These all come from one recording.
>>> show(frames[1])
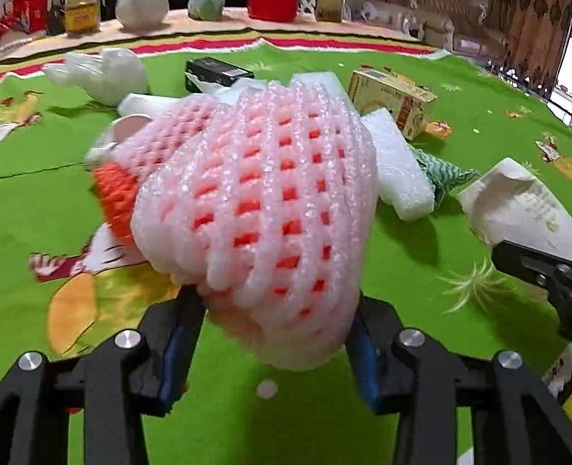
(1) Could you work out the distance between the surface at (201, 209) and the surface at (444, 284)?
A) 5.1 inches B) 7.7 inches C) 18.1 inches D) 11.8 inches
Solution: B
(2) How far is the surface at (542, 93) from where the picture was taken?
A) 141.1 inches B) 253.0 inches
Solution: A
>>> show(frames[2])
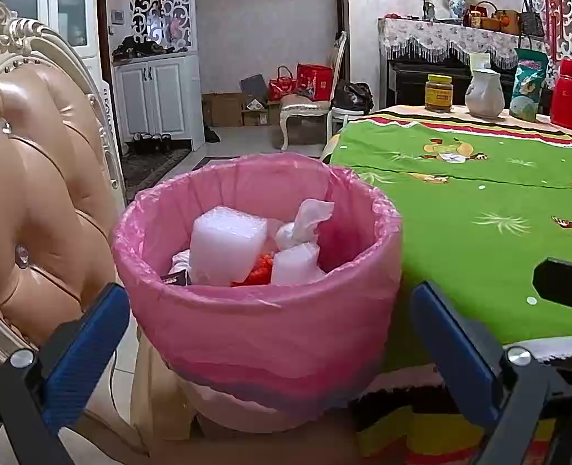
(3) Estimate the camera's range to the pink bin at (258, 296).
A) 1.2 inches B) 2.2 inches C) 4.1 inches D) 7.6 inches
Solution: D
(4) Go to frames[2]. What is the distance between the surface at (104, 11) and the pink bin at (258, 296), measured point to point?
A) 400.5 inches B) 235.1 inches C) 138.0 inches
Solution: C
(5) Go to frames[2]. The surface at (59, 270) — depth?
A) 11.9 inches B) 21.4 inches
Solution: A
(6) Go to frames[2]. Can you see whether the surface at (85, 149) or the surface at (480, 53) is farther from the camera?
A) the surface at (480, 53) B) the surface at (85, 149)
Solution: A
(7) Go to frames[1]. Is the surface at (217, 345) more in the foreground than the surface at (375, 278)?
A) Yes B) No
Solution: A
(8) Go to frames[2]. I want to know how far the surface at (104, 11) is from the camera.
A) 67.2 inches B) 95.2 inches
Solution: B
